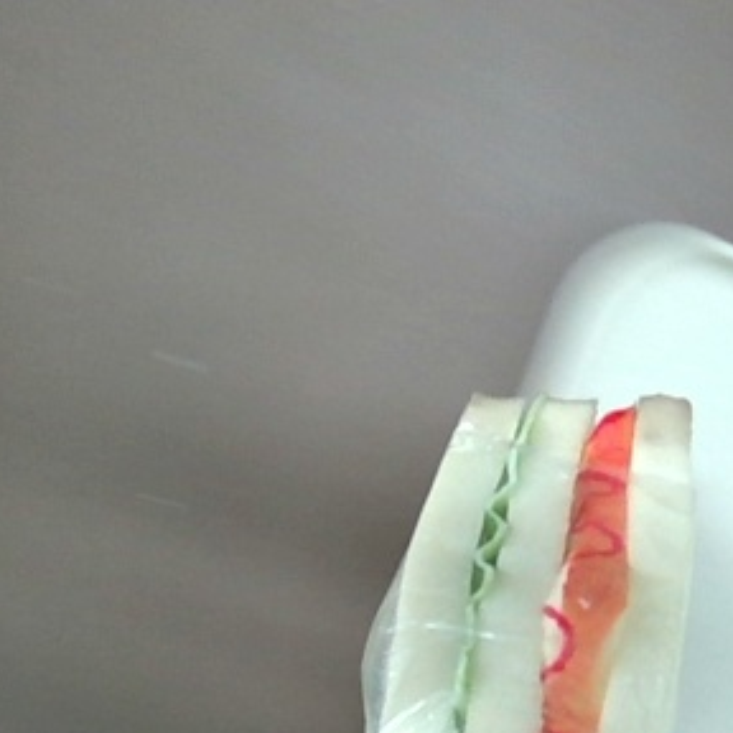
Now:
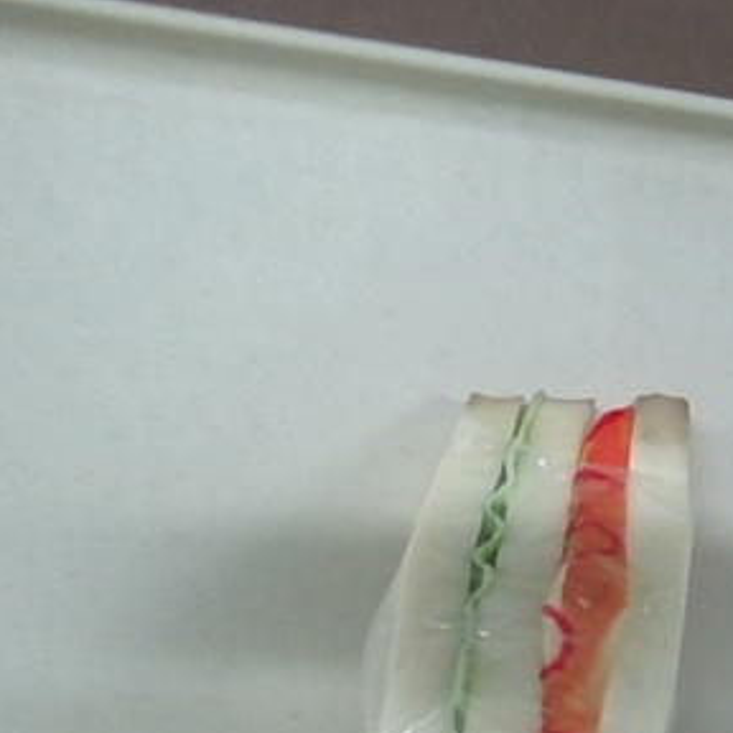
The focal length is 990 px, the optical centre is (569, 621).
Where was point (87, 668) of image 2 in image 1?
[693, 685]
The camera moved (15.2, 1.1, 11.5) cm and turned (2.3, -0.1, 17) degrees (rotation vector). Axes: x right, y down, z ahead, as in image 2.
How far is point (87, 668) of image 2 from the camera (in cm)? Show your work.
Same point in image 1: (693, 685)
Lens distortion: small
With the camera's turn undone = (693, 685) rotated by (-2.3, 0.1, -17) degrees = (714, 685)
Parallax in x = 714 - 87 = 627 px
Pixels from centre = 714 - 569 = 145 px
Depth = (focal length * move right - pixels from centre * move ahead) / parallax = (990 * 15.2 - 145 * 11.5) / 627 = (15048 - 1667.5) / 627 = 13380.5 / 627 = 21.3 cm
